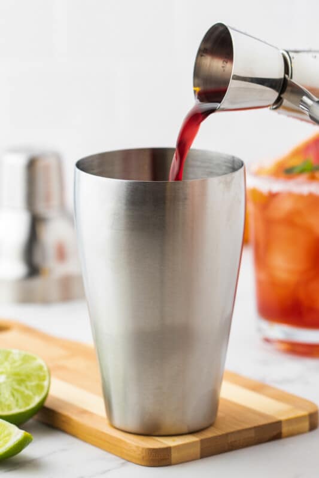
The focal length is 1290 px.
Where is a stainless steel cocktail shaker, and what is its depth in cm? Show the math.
Pixel: (161, 280)
Opposite edges: (158, 149), (163, 433)
Span in pixels = sqrt((163 - 158)^2 + (433 - 149)^2) = 284 px
Real span ≈ 14.6 cm
Depth = focal length * real span / span in pixels = 1290 * 14.6 / 284 = 66.3 cm
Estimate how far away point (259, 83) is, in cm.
65.4
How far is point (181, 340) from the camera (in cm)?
66.5
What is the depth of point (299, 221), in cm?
82.7
